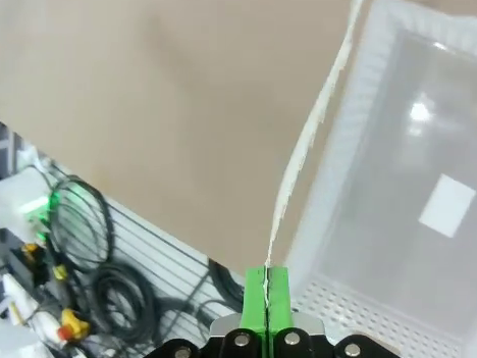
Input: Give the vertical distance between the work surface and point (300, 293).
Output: It's 3.5 centimeters up.
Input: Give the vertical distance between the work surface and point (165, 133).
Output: It's 0.0 centimeters up.
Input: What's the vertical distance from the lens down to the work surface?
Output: The camera is at 33.6 centimeters.
